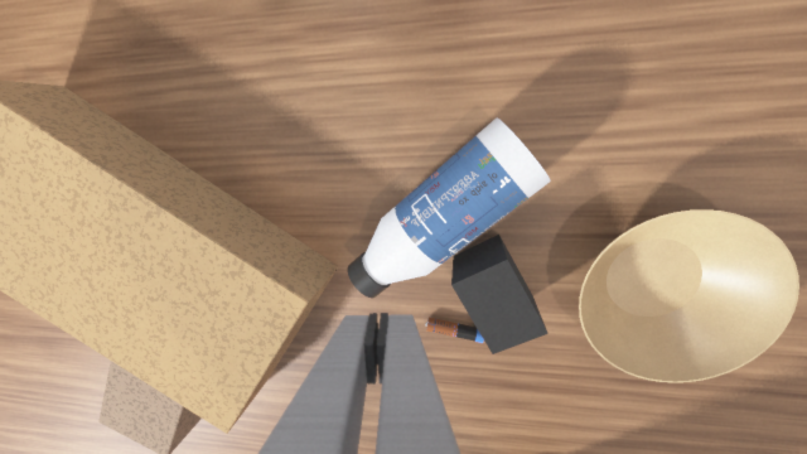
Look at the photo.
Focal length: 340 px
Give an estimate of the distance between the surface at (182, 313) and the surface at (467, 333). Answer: roughly 0.204 m
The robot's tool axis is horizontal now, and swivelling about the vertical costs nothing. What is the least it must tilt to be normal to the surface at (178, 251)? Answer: roughly 90 degrees
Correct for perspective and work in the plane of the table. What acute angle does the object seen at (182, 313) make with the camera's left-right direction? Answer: roughly 32 degrees
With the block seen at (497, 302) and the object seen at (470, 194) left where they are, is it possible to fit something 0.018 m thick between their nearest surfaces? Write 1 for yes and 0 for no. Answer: 0
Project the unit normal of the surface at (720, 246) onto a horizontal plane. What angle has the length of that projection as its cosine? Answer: roughly 43 degrees
